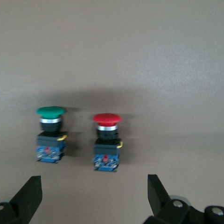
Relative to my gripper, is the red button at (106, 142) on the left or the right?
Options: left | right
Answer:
right
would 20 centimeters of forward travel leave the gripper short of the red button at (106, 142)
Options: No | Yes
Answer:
No
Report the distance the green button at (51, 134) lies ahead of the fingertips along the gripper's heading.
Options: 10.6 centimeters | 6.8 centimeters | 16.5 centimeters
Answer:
10.6 centimeters
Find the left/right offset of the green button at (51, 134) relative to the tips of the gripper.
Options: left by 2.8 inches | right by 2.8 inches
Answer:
left by 2.8 inches
